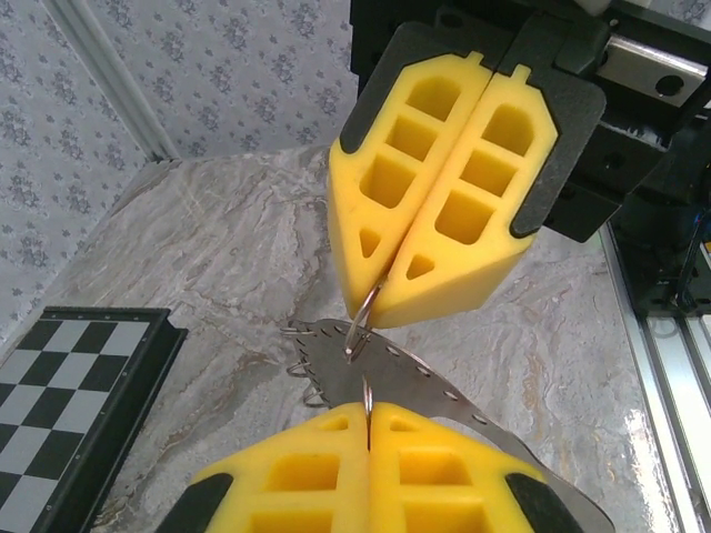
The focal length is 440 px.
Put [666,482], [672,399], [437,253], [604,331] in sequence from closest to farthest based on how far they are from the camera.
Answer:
[437,253] < [666,482] < [672,399] < [604,331]

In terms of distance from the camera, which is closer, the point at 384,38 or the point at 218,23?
the point at 384,38

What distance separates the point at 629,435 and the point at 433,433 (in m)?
0.331

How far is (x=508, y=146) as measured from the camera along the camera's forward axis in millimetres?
106

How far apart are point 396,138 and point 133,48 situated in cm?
80.1

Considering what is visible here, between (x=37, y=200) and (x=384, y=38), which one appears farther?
(x=37, y=200)

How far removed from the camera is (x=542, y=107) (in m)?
0.099

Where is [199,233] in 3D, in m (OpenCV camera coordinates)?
(-0.230, -0.048, 0.618)

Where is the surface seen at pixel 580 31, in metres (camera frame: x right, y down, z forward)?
(0.053, -0.056, 0.103)

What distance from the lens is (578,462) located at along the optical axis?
0.322 m

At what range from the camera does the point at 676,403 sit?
33.5 centimetres

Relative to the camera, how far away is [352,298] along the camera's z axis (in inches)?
3.88

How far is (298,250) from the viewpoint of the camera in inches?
21.55

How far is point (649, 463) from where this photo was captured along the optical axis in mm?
312

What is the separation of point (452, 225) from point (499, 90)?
33 mm

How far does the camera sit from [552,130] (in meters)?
0.098

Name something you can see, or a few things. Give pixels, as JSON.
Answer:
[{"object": "keyring", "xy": [428, 375]}, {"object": "thin wire ring", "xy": [358, 328]}]

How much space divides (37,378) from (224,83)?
534 millimetres
